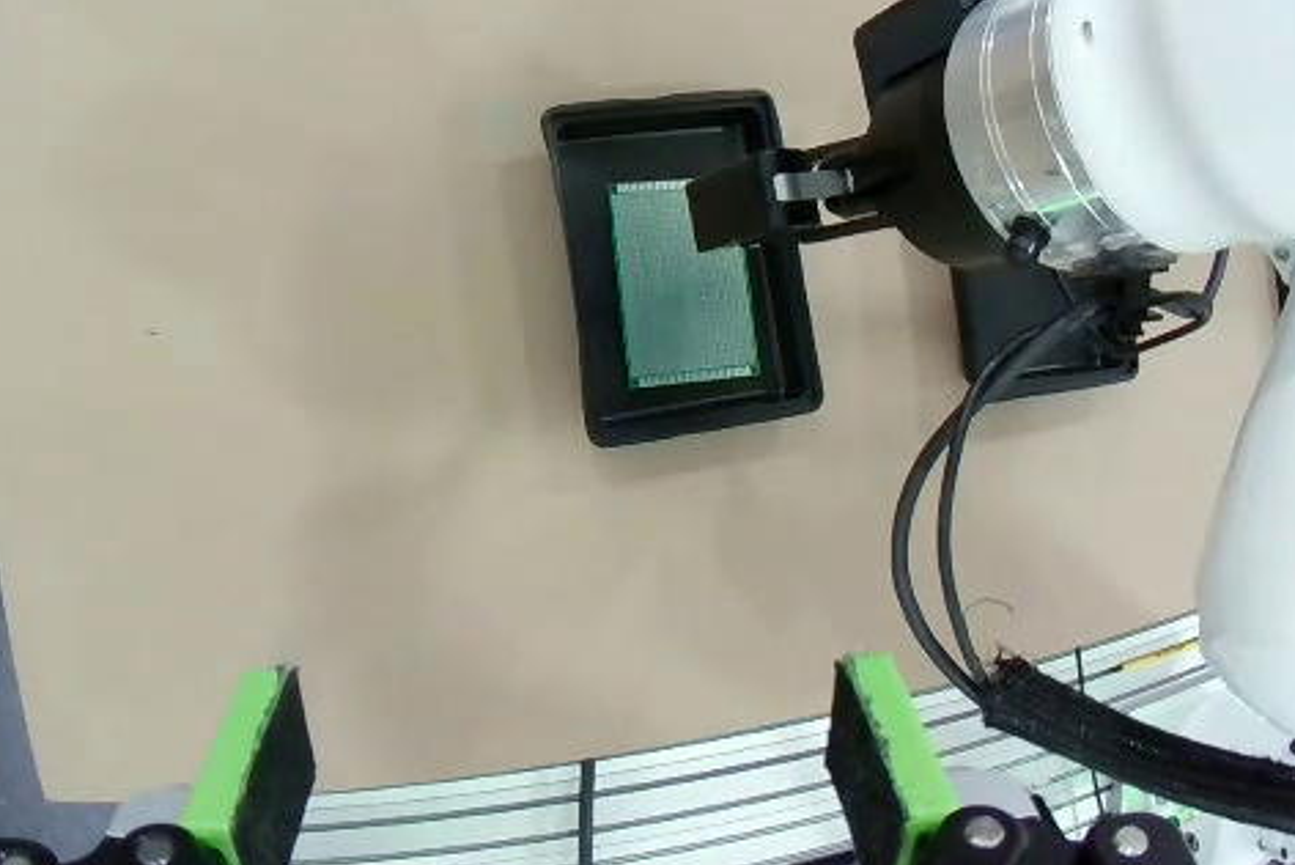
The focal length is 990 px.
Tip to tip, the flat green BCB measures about 12 cm.
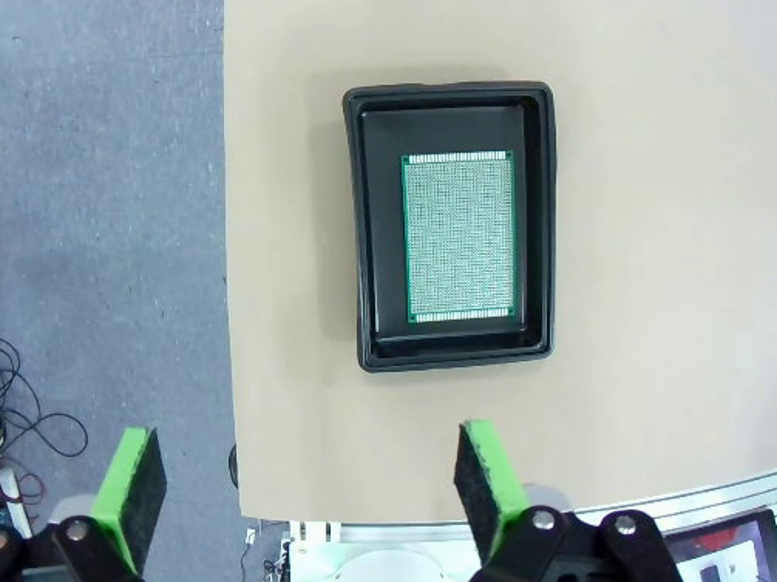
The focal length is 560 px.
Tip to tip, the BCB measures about 12 cm.
